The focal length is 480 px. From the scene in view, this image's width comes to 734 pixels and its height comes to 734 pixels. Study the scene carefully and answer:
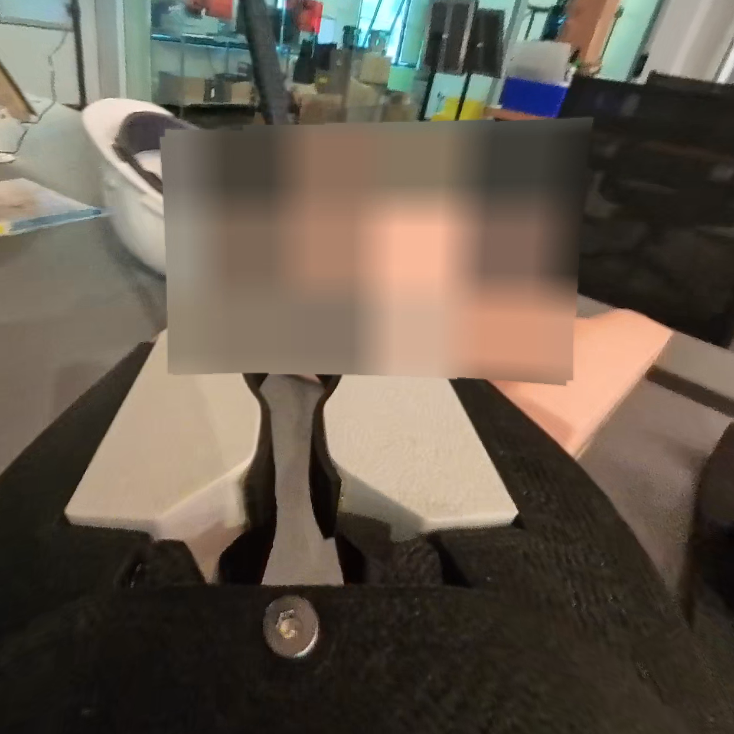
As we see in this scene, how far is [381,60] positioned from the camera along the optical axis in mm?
4371

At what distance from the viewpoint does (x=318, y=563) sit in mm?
321

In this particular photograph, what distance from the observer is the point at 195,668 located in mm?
50

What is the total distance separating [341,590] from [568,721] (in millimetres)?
23

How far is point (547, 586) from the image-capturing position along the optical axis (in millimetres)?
66

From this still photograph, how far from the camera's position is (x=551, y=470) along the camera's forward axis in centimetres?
7.9

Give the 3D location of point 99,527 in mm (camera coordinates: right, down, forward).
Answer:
(-37, 21, 63)

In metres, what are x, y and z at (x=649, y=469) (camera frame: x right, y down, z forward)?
(0.236, 0.080, 0.480)

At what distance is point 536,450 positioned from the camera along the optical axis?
8.2 cm

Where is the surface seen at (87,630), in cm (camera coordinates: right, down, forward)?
(-3.0, 2.7, 5.1)

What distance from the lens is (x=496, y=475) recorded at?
0.077 meters

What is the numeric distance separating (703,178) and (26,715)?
1.212 meters

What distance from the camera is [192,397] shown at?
8.2cm

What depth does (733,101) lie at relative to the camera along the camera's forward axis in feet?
3.046
